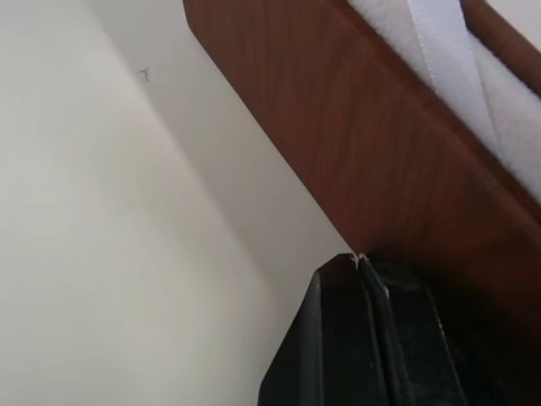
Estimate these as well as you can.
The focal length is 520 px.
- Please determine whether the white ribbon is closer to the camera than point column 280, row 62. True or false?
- True.
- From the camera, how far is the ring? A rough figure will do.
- No ring in view.
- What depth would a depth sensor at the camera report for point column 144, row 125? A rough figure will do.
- 13 centimetres.
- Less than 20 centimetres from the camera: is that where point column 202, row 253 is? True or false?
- True.
